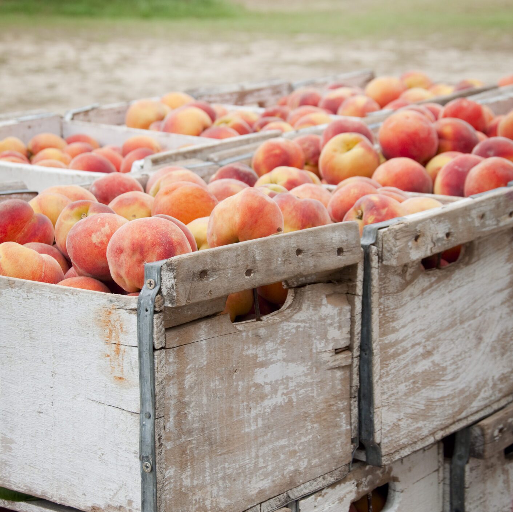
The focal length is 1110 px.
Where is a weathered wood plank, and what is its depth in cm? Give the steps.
Location: (258, 262)
Opposite edges: (163, 285), (358, 239)
Span in the image = sqrt((358 - 163)^2 + (285 - 239)^2) = 200 px
Real span ≈ 18.1 cm
Depth = focal length * real span / span in the image = 1110 * 18.1 / 200 = 100.5 cm
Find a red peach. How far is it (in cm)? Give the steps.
Location: (404, 175)
Opposite edges: (376, 169), (432, 183)
Span in the image = sqrt((432 - 376)^2 + (183 - 169)^2) = 58 px
Real span ≈ 7.7 cm
Depth = focal length * real span / span in the image = 1110 * 7.7 / 58 = 147.4 cm
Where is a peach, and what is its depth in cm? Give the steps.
Location: (142, 250)
Opposite edges: (111, 271), (177, 226)
Span in the image = sqrt((177 - 111)^2 + (271 - 226)^2) = 80 px
Real span ≈ 7.6 cm
Depth = focal length * real span / span in the image = 1110 * 7.6 / 80 = 105.5 cm
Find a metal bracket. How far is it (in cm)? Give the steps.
Location: (368, 350)
Opposite edges: (366, 460), (370, 225)
Span in the image = sqrt((370 - 366)^2 + (460 - 225)^2) = 235 px
Real span ≈ 23.2 cm
Depth = focal length * real span / span in the image = 1110 * 23.2 / 235 = 109.6 cm
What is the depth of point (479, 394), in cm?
122.7
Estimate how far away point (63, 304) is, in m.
0.985
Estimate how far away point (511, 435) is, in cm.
124.8
